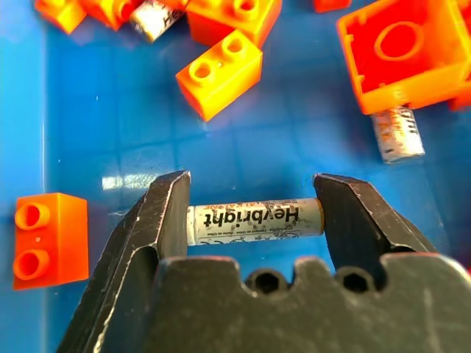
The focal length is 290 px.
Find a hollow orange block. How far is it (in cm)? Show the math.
Pixel: (51, 243)
Edges: (50, 194), (50, 285)
Size in pixels = 285 - 194 = 91 px
Real size ~ 3.0 cm
Distance = focal length * real size / size in pixels = 290 * 3.0 / 91 = 9.6 cm
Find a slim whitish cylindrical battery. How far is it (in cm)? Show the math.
Pixel: (241, 222)
Edges: (253, 202), (256, 240)
Size in pixels = sqrt((256 - 253)**2 + (240 - 202)**2) = 38 px
Real size ~ 1.4 cm
Distance = focal length * real size / size in pixels = 290 * 1.4 / 38 = 10.7 cm
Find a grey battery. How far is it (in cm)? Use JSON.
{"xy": [152, 18], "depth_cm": 12.4}
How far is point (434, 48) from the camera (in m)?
0.099
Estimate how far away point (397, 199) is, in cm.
11.3
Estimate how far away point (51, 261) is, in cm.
9.5
